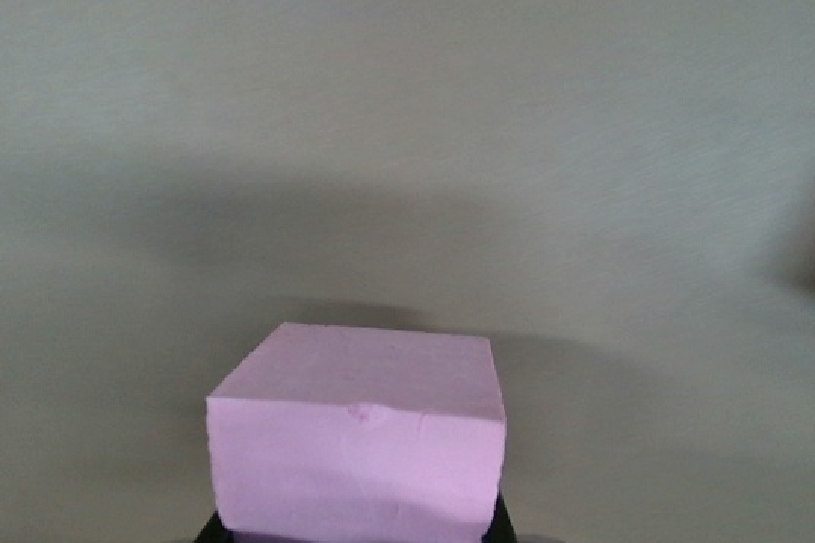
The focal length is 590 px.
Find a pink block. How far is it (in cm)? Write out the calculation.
Location: (359, 437)
Endpoints: (213, 486), (498, 486)
Span in pixels = 498 − 213 = 285 px
Physical span ≈ 5.8 cm
Depth = focal length × physical span / span in pixels = 590 × 5.8 / 285 = 12.0 cm
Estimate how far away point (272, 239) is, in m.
0.229
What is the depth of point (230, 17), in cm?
21.8
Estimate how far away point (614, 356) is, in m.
0.222
